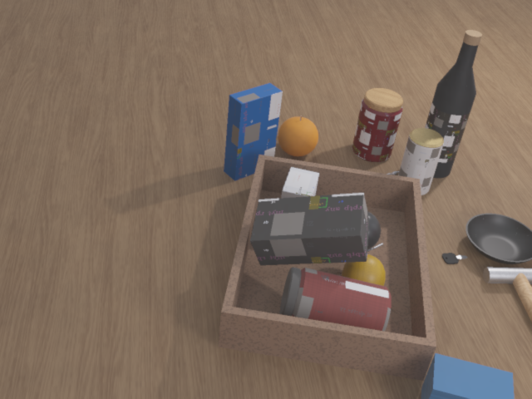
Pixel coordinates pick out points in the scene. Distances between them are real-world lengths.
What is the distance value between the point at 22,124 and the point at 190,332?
657mm

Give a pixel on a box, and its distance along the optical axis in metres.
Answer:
(251, 129), 1.243 metres

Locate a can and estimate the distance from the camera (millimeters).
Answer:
[421, 156], 1254 millimeters

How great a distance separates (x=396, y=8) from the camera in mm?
2094

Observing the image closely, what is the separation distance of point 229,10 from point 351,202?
3.664 feet

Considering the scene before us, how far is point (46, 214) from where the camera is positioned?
1164 mm

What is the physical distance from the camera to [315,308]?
0.952m

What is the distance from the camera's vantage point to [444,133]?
1.307 meters

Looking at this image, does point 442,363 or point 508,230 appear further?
point 508,230

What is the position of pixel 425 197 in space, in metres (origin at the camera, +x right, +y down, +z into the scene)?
(0.314, -0.004, 1.315)

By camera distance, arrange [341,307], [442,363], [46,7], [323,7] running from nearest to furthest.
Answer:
[442,363] < [341,307] < [46,7] < [323,7]

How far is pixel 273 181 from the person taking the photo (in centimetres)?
126.0

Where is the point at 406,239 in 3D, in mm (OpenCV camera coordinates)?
(252, 72, 1193)

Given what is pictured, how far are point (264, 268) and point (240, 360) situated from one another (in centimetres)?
19.4

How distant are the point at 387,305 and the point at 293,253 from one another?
16.1cm

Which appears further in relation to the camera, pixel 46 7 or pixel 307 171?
pixel 46 7

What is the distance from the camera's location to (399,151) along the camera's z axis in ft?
4.718

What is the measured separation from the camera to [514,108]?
5.400 ft

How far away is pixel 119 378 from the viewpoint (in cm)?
91.3
